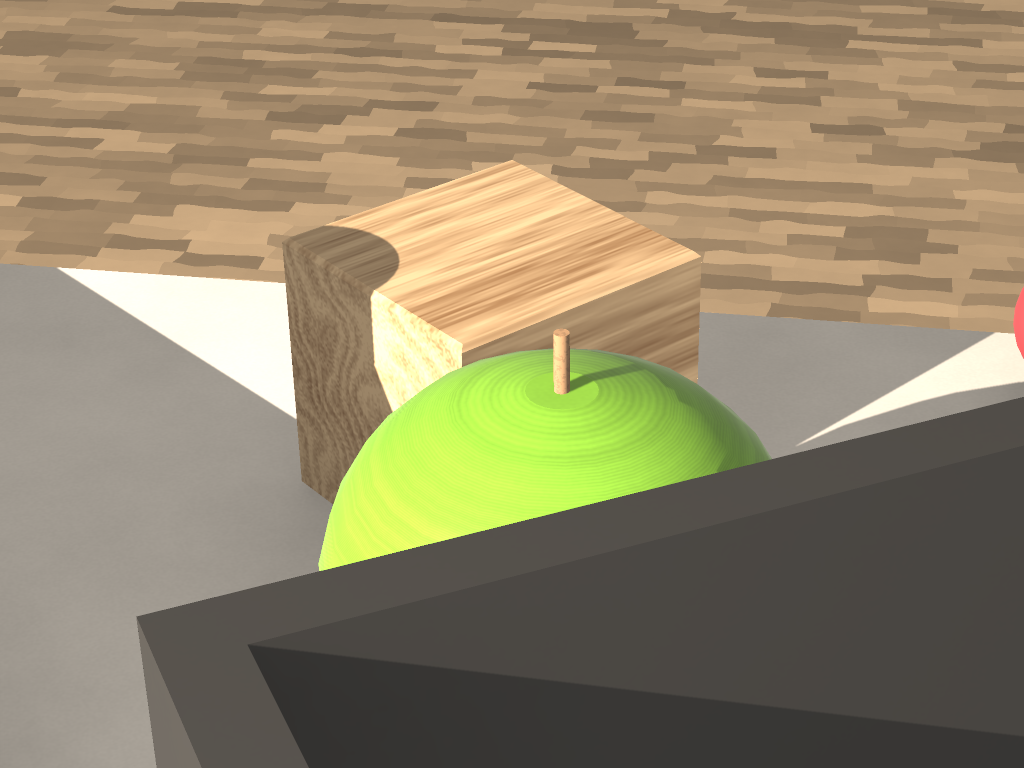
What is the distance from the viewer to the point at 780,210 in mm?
2208

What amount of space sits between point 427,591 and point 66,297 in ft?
1.08

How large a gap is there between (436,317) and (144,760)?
0.09 meters

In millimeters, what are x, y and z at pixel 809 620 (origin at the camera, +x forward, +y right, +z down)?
(223, 31, 25)

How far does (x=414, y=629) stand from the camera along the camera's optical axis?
203 mm

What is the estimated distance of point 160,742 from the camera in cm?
20.3

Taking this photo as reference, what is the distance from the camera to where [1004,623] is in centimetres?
23.5

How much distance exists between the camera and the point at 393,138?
238.7 cm

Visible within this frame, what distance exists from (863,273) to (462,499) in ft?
5.94

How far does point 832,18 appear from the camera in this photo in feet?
8.81

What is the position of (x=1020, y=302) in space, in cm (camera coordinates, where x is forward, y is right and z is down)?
(45.9, 11.1, -1.8)

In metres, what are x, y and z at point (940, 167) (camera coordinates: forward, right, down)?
(2.293, 0.465, -0.235)

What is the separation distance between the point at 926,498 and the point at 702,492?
0.080 ft

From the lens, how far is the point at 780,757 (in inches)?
9.11

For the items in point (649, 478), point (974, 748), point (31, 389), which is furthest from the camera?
point (31, 389)

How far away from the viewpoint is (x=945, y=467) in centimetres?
22.0

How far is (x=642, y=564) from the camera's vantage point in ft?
0.69

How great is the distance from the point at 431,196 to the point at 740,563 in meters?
0.22

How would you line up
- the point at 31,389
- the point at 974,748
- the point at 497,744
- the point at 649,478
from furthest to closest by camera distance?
the point at 31,389, the point at 649,478, the point at 974,748, the point at 497,744

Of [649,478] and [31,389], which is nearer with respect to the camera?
[649,478]

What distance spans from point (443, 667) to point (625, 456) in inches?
4.41

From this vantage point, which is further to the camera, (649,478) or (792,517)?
(649,478)
